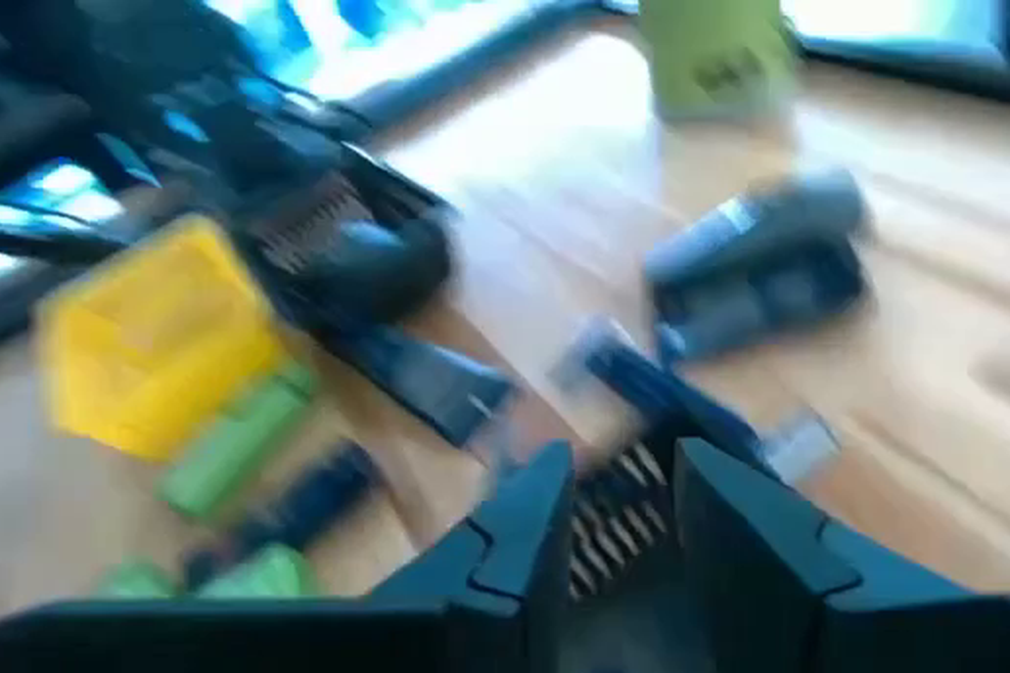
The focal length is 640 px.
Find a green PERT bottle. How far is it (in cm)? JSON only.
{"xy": [719, 42], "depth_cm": 39.9}
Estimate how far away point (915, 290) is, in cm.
29.3
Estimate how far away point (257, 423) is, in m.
0.33
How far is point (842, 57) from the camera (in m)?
0.44
